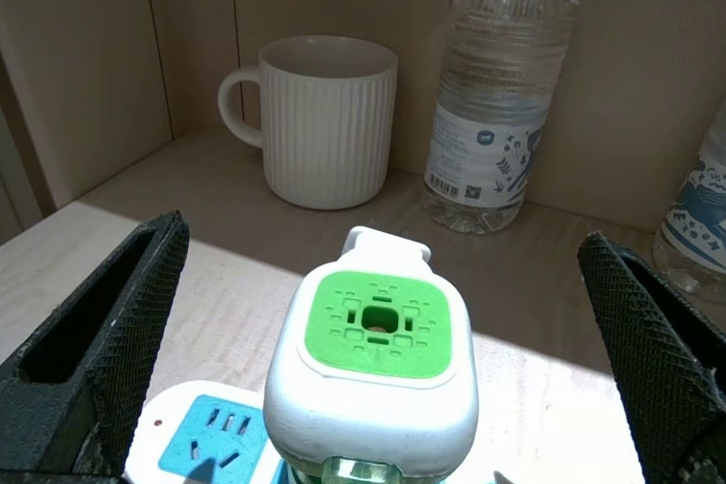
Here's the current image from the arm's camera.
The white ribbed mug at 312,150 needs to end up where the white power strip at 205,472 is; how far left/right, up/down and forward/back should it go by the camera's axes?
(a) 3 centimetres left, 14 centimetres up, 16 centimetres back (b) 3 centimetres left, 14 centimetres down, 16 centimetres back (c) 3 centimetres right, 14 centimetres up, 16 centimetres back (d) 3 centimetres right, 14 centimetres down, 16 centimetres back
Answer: b
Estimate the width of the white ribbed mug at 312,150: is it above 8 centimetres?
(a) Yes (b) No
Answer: a
